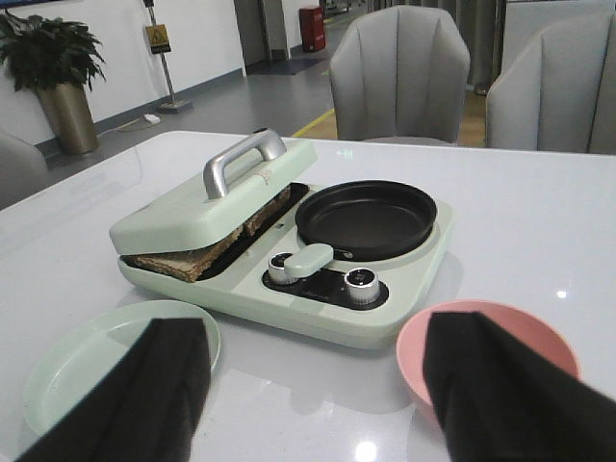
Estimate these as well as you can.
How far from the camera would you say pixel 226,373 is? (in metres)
0.459
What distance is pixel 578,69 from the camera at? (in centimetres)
117.1
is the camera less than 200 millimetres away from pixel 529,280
No
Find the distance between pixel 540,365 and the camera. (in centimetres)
8.0
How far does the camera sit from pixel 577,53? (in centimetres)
116.7
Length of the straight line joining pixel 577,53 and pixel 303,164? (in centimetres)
93.0
